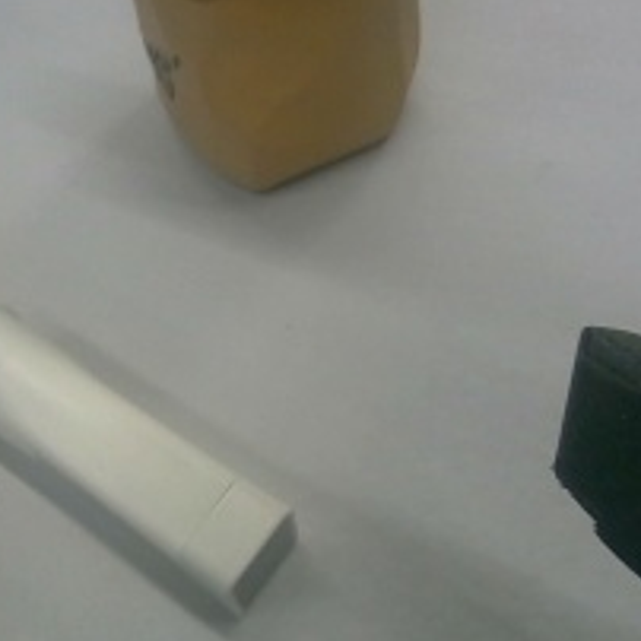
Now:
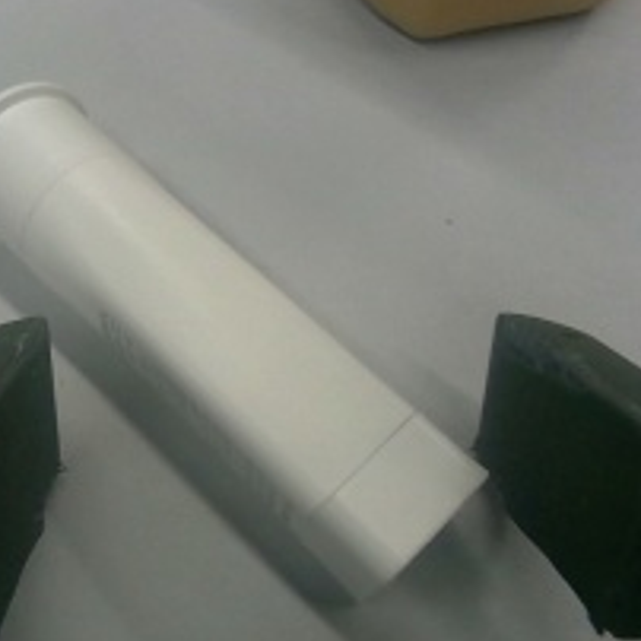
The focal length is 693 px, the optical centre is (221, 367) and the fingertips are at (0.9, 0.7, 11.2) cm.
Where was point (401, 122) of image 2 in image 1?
[250, 258]
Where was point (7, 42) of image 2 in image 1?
out of view
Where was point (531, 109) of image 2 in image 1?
[347, 226]
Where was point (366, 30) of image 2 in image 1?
[221, 192]
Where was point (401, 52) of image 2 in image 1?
[247, 204]
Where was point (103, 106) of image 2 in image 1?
[39, 294]
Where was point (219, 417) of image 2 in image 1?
[112, 506]
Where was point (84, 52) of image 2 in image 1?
[21, 257]
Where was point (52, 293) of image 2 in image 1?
[1, 439]
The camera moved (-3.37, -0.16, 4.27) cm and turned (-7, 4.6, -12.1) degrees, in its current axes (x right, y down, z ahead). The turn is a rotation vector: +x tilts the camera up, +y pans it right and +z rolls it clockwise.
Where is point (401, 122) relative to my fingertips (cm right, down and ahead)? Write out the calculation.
Match in image 1: (250, 258)
Lens distortion: small
With the camera's turn undone = (250, 258) rotated by (7, -4.6, 12.1) degrees = (227, 173)
Shift in x = 227 - 401 = -174 px
Pixels from centre = 227 - 221 = 6 px
Depth = (focal length · move right - pixels from centre · move ahead) / shift = (693 · (-3.37) - 6 · 4.27) / (-174) = (-2335.41 - 25.62) / (-174) = -2361.03 / (-174) = 13.6 cm
Right of the camera = (x - centre x) · depth / focal length = (401 - 221) · 13.6 / 693 = 3.5 cm
Down from the camera = (y - centre y) · depth / focal length = (122 - 367) · 13.6 / 693 = -4.8 cm
From the fingertips = (right, down, depth) - fingertips = (3.5, -4.8, 13.6) - (0.9, 0.7, 11.2) = (2.6, -5.5, 2.4) cm
Between the fingers? no
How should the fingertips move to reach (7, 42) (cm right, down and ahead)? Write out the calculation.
Match in image 1: out of view, so can't triangulate
Depth ≈ 14.9 cm
Right of the camera = (x - centre x) · depth / focal length = (7 - 221) · 14.9 / 693 = -4.6 cm
Down from the camera = (y - centre y) · depth / focal length = (42 - 367) · 14.9 / 693 = -7.0 cm
From the fingertips = (right, down, depth) - fingertips = (-4.6, -7.0, 14.9) - (0.9, 0.7, 11.2) = (-5.5, -7.7, 3.7) cm
Between the fingers? no
